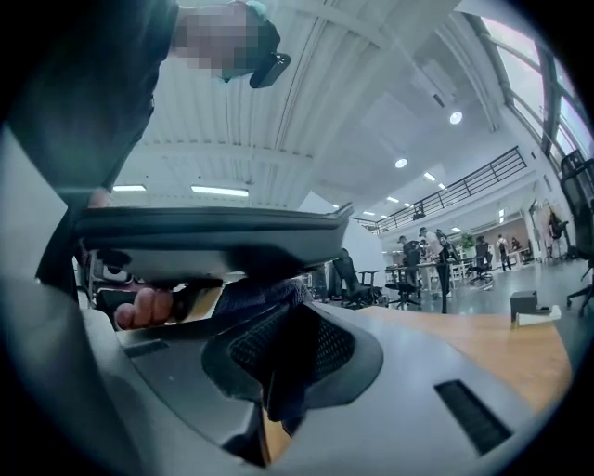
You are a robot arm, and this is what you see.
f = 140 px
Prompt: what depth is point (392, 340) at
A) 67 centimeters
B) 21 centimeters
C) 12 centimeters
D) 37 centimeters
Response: D

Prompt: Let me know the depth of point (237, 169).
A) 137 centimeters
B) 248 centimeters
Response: B

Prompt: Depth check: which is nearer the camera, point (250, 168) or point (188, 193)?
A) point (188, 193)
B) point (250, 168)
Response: B

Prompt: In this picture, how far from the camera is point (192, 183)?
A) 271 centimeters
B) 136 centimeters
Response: A

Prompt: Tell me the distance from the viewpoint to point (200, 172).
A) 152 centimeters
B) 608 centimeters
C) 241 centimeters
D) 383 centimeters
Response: C

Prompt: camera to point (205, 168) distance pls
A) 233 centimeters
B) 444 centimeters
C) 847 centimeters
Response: A

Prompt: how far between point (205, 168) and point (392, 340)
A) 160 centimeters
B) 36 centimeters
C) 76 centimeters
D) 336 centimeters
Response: D

